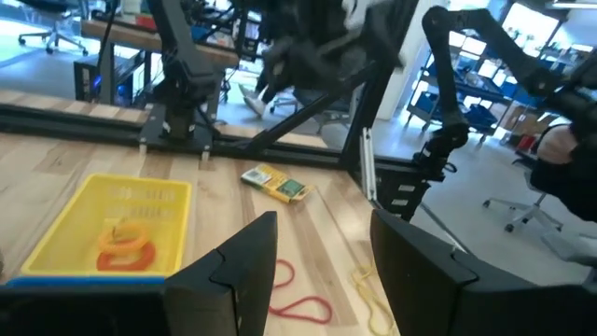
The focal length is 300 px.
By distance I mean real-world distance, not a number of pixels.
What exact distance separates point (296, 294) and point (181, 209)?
174mm

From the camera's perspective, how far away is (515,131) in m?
4.54

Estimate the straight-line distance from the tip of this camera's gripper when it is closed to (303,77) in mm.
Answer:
263

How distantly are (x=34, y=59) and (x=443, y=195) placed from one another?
443.2 cm

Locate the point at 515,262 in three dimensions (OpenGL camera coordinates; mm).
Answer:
(1501, -640, -2088)

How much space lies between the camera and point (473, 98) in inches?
174.01

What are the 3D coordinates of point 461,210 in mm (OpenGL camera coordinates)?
(1396, -342, -2609)

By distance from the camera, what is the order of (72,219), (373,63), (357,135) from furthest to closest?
(357,135) > (373,63) > (72,219)

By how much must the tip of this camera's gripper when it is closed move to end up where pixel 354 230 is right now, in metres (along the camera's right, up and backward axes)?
(0.076, -0.076, -0.380)

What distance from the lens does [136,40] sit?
5.264 ft

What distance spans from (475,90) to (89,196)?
500.6 centimetres

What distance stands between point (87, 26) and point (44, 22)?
3.00 metres

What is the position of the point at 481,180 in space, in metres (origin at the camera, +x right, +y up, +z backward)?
(2.076, -0.110, -3.436)

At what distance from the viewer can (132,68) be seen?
7.689ft

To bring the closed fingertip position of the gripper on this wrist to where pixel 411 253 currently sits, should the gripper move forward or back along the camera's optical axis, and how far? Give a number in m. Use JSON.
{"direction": "back", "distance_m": 0.034}

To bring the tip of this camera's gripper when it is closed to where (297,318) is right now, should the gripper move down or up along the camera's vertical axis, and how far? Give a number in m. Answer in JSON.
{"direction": "down", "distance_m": 0.137}

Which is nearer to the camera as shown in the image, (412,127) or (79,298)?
(79,298)

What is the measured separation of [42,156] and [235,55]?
1.46 metres

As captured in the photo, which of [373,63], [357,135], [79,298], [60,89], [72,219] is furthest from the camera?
[60,89]

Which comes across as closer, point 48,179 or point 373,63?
point 48,179

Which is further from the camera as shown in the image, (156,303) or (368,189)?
(368,189)

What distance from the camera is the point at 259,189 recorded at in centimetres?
52.2

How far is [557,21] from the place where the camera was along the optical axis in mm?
4180

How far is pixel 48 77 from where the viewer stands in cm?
284.0

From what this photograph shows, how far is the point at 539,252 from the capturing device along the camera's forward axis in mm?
2309

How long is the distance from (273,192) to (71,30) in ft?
14.50

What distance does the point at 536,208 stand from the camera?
2623mm
